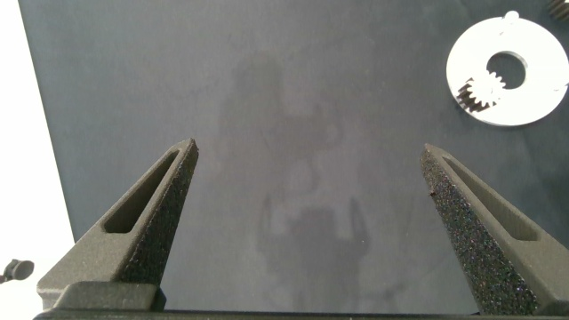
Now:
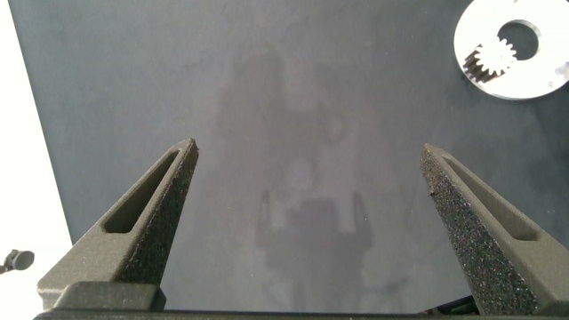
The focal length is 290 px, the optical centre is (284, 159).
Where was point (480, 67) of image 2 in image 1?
[473, 99]
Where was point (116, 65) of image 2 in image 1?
[126, 89]
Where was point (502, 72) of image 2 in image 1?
[494, 103]
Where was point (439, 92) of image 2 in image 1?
[433, 120]
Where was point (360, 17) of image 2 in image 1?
[358, 47]
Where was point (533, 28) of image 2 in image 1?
[521, 59]
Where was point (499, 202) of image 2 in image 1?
on the gripper
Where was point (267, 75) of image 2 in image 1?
[269, 101]
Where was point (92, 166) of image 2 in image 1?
[100, 186]
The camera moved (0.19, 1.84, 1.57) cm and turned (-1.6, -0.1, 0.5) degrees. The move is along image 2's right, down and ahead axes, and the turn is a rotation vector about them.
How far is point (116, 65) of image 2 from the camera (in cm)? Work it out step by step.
In image 1: (126, 89)
Lens distortion: small
With the camera's turn undone = (126, 89) rotated by (1.6, 0.1, -0.5) degrees = (125, 82)
Parallax in y = 82 - 65 = 17 px
Pixels from centre = 82 - 159 = -77 px
Depth = (focal length * move down - pixels from centre * move ahead) / parallax = (290 * 1.84 - (-77) * 1.57) / 17 = (533.6 - (-120.89)) / 17 = 654.49 / 17 = 38.5 cm
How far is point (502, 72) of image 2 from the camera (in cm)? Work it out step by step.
In image 1: (494, 103)
Lens distortion: small
With the camera's turn undone = (494, 103) rotated by (1.6, 0.1, -0.5) degrees = (495, 93)
Parallax in y = 93 - 72 = 21 px
Pixels from centre = 93 - 159 = -66 px
Depth = (focal length * move down - pixels from centre * move ahead) / parallax = (290 * 1.84 - (-66) * 1.57) / 21 = (533.6 - (-103.62)) / 21 = 637.22 / 21 = 30.3 cm
